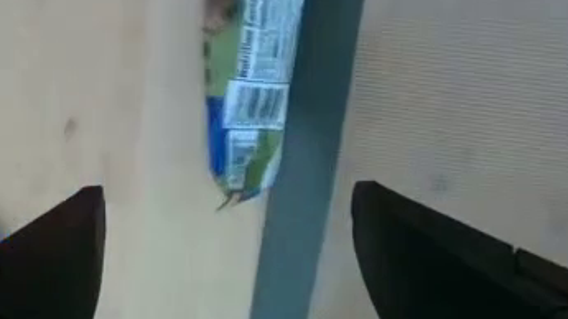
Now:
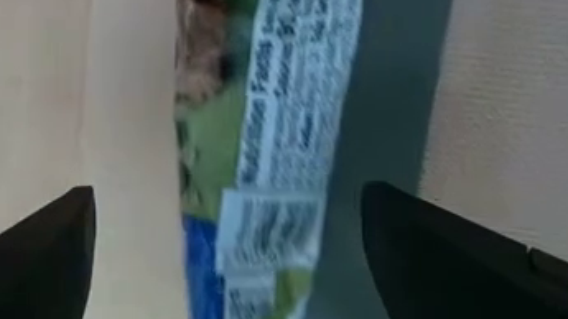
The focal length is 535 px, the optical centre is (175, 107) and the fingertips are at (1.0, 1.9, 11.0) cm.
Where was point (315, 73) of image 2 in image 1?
[281, 15]
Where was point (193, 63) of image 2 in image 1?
[212, 9]
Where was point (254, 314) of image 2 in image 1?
[246, 155]
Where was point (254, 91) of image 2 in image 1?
[247, 25]
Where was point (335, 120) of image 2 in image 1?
[293, 41]
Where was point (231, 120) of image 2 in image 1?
[232, 42]
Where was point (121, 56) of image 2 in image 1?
[170, 7]
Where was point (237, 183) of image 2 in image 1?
[236, 76]
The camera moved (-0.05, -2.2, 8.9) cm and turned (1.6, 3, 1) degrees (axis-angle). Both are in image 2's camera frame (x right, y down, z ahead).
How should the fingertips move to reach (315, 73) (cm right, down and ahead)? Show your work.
In image 1: (281, 15)
Lens distortion: small
With the camera's turn undone = (281, 15) rotated by (-1.6, -3, -1) degrees = (250, 29)
Parallax in x = 250 − 315 = -65 px
Pixels from centre = 250 − 175 = 75 px
Depth = (focal length × move right − pixels from centre × move ahead) / parallax = (535 × (-0.05) − 75 × 8.9) / (-65) = (-26.75 − 667.5) / (-65) = -694.25 / (-65) = 10.7 cm
Right of the camera = (x − centre x) × depth / focal length = (315 − 175) × 10.7 / 535 = 2.8 cm
Down from the camera = (y − centre y) × depth / focal length = (73 − 107) × 10.7 / 535 = -0.7 cm
Offset = (right, down, depth) − fingertips = (2.8, -0.7, 10.7) − (1.0, 1.9, 11.0) = (1.8, -2.6, -0.3) cm
If I closed now, would that point be between the fingertips? no
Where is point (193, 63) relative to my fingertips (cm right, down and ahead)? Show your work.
In image 1: (212, 9)
Lens distortion: small
With the camera's turn undone = (212, 9) rotated by (-1.6, -3, -1) degrees = (182, 24)
Parallax in y = 24 − 63 = -39 px
Pixels from centre = 24 − 107 = -83 px
Depth = (focal length × move down − pixels from centre × move ahead) / parallax = (535 × (-2.2) − (-83) × 8.9) / (-39) = (-1177 − (-738.7)) / (-39) = -438.3 / (-39) = 11.2 cm
Right of the camera = (x − centre x) × depth / focal length = (193 − 175) × 11.2 / 535 = 0.4 cm
Down from the camera = (y − centre y) × depth / focal length = (63 − 107) × 11.2 / 535 = -0.9 cm
Offset = (right, down, depth) − fingertips = (0.4, -0.9, 11.2) − (1.0, 1.9, 11.0) = (-0.6, -2.8, 0.2) cm
If I closed now, would that point be between the fingertips? no
